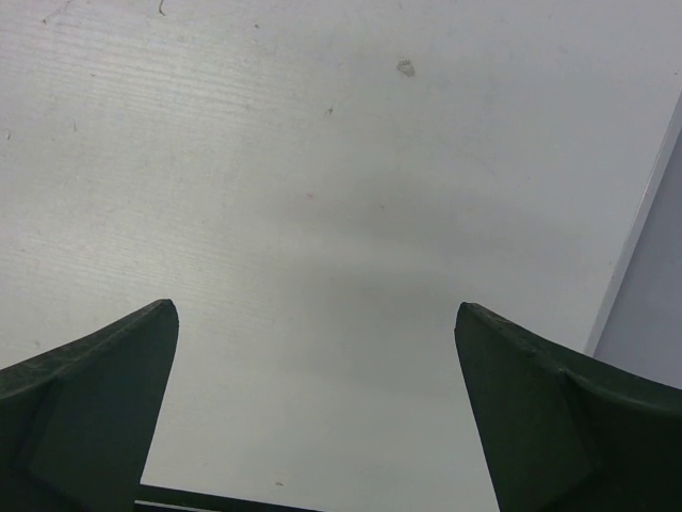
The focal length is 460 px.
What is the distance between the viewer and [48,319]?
0.953ft

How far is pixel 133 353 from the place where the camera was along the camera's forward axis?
11.3 cm

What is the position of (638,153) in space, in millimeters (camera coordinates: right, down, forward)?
(199, -69, 314)

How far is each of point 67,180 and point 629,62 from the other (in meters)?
0.36

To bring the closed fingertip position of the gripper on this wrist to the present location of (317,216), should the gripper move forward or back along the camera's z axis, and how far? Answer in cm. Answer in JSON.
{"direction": "forward", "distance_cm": 14.8}

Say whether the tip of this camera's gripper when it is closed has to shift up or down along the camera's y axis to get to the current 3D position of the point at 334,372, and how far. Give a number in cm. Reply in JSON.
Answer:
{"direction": "down", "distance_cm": 6.3}

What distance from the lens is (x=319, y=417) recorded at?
1.077 feet

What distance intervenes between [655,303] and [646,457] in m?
0.33

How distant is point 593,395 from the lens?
0.08 m

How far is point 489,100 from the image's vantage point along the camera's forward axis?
294mm

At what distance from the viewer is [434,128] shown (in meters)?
0.29

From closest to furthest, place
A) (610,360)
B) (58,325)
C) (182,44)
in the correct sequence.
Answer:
(182,44)
(58,325)
(610,360)

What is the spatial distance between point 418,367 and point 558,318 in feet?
0.35

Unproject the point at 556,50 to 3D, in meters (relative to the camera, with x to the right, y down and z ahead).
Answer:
(0.135, -0.129, 0.292)

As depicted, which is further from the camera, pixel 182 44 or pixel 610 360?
pixel 610 360

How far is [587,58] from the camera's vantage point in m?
0.29

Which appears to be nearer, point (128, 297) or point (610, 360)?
point (128, 297)

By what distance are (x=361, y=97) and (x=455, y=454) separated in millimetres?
265

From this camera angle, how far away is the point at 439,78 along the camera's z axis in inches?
11.32

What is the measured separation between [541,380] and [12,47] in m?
0.31

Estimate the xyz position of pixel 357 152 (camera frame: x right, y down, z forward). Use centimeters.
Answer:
(1.0, -6.5, 29.1)

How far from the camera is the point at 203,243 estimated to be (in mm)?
292

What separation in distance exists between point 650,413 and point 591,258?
0.29m

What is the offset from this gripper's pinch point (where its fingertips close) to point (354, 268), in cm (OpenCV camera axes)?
(1.7, -1.0, 15.8)

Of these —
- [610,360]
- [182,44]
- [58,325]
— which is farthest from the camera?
[610,360]

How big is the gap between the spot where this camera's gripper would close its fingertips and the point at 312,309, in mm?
163
